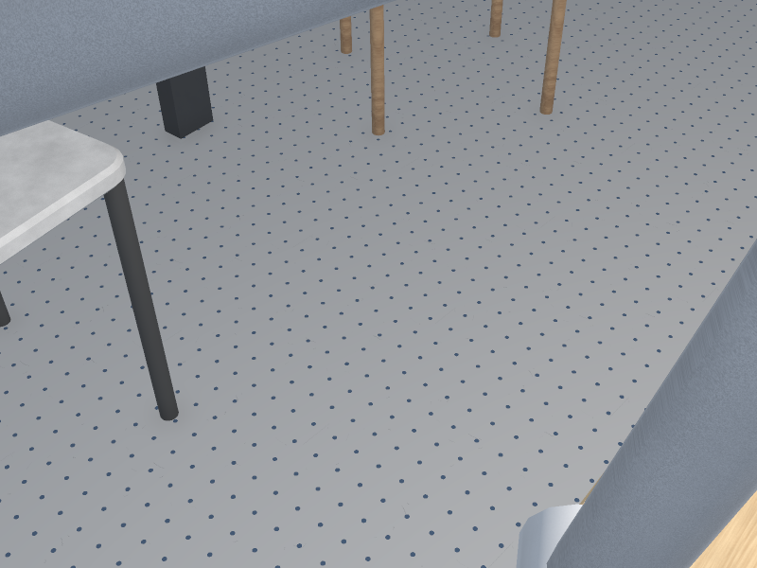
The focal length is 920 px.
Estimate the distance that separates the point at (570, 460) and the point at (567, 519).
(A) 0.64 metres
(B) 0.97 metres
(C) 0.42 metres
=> (B) 0.97 metres
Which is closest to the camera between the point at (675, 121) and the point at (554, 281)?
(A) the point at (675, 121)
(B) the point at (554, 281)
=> (B) the point at (554, 281)
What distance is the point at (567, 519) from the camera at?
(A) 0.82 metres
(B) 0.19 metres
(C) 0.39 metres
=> (C) 0.39 metres
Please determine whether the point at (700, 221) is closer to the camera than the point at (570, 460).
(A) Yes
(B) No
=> (B) No
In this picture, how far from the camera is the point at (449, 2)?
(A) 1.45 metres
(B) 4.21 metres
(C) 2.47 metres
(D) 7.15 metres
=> (C) 2.47 metres
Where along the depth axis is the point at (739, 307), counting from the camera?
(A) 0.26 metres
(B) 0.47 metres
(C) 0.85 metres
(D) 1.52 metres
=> (A) 0.26 metres
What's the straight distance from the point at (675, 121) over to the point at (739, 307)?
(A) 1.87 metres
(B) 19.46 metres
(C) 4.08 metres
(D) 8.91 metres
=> (A) 1.87 metres
